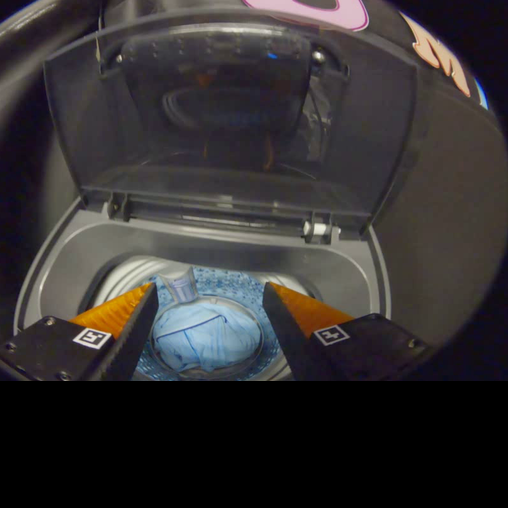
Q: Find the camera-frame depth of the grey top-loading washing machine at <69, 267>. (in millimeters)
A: 167 mm
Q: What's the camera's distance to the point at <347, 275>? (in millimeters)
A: 211 mm
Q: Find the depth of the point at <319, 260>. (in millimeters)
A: 230 mm
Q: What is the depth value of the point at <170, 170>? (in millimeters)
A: 212 mm
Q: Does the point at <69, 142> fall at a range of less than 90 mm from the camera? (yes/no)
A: no
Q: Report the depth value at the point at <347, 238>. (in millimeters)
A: 238 mm
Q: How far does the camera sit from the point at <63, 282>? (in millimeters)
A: 148 mm
